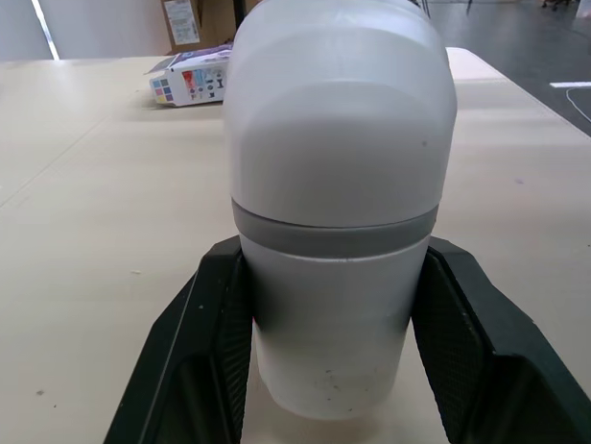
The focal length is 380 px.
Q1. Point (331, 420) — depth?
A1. 95 mm

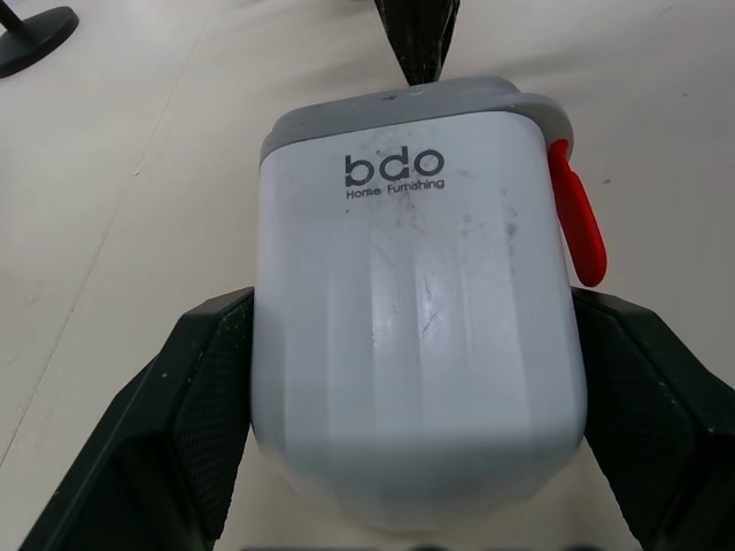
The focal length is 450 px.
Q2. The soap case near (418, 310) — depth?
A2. 76 mm

